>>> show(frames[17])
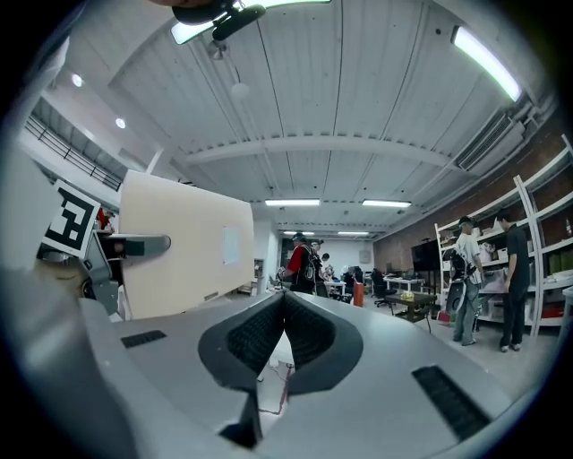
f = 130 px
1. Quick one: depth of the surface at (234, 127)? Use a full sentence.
The surface at (234, 127) appears at a camera distance of 1.64 metres.
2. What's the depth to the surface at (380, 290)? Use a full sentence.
The surface at (380, 290) sits 3.69 metres from the camera.
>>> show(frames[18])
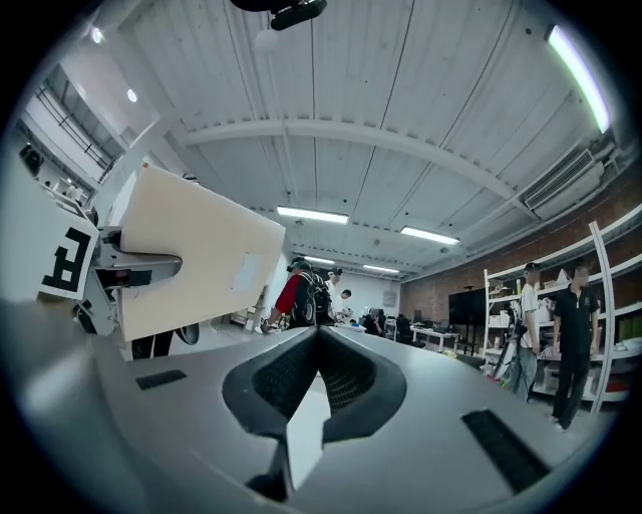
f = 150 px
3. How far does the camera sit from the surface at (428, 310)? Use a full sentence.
Along the camera's viewing axis, the surface at (428, 310) is 4.05 metres out.
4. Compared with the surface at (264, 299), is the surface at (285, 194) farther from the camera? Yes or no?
no
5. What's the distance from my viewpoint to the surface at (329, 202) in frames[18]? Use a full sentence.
Looking through the camera, the surface at (329, 202) in frames[18] is about 2.69 metres away.
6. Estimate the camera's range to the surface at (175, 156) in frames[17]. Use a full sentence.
From where the picture was taken, the surface at (175, 156) in frames[17] is about 1.88 metres away.
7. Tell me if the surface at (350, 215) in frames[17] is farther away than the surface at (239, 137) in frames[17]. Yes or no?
yes
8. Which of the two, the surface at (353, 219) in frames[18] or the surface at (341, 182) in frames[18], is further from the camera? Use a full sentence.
Between the surface at (353, 219) in frames[18] and the surface at (341, 182) in frames[18], the object deeper in the scene is the surface at (353, 219) in frames[18].
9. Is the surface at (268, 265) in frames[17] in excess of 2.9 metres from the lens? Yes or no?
yes
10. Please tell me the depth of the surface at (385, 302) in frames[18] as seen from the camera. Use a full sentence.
The picture puts the surface at (385, 302) in frames[18] at a depth of 4.78 metres.
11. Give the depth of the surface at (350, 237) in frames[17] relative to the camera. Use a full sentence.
The estimated depth of the surface at (350, 237) in frames[17] from the camera is 5.31 metres.
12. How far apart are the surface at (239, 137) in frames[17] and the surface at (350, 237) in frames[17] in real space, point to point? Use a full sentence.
The surface at (350, 237) in frames[17] lies at a distance from the surface at (239, 137) in frames[17] of about 5.18 metres.
